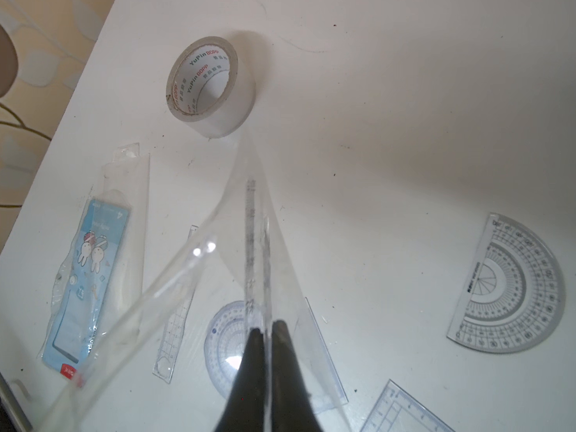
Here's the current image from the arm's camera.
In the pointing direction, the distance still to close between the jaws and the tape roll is 0.309 m.
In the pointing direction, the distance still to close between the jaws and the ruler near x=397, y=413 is 0.051 m.
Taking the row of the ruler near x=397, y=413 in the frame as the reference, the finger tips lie above it.
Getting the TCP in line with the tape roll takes 0.072 m left and 0.056 m up.
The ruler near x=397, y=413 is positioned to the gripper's right.
